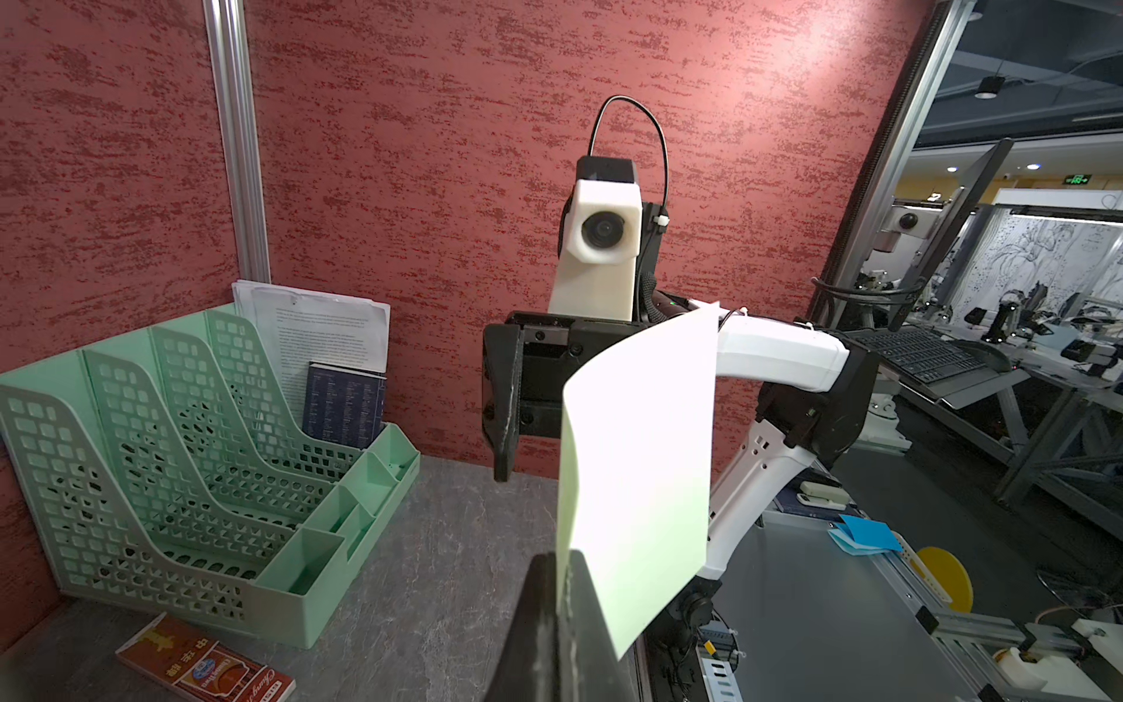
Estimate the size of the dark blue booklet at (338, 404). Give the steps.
True size ~ 13.2 cm
Endpoints: (305, 400), (382, 411)
Apparent size = sqrt((382 - 305)**2 + (411 - 400)**2) = 78 px
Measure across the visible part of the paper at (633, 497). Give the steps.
True size ~ 9.5 cm
Endpoints: (626, 649), (641, 332)
Apparent size = sqrt((641 - 626)**2 + (649 - 332)**2) = 317 px
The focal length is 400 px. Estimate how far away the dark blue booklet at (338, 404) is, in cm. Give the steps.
Distance from the camera = focal length * true size / apparent size = 400 * 13.2 / 78 = 67.7 cm
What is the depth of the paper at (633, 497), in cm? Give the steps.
Distance from the camera = focal length * true size / apparent size = 400 * 9.5 / 317 = 12.0 cm
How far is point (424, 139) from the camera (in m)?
0.642
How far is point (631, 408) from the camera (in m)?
0.118
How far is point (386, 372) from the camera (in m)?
0.791
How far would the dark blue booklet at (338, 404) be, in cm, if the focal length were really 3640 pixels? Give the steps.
Distance from the camera = focal length * true size / apparent size = 3640 * 13.2 / 78 = 616.0 cm
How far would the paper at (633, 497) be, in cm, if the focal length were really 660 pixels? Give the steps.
Distance from the camera = focal length * true size / apparent size = 660 * 9.5 / 317 = 19.8 cm
